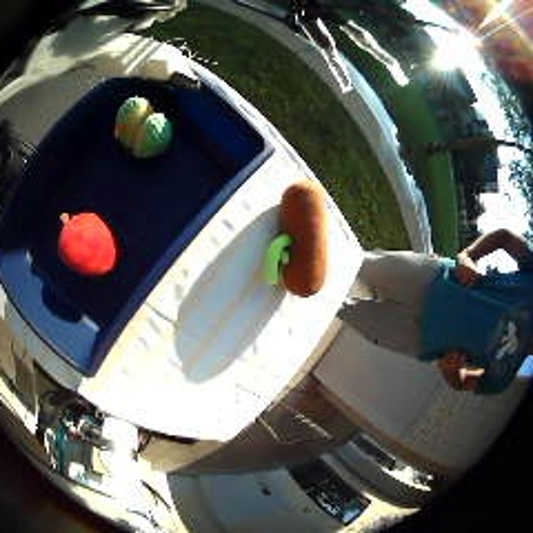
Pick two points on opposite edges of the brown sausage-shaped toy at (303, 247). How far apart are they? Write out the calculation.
Real size ≈ 18.5 cm
Opposite edges: (301, 183), (306, 294)
Apparent size = sqrt((306 - 301)^2 + (294 - 183)^2) = 111 px
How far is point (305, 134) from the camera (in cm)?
122.8
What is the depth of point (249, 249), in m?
0.301
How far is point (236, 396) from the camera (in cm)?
31.0
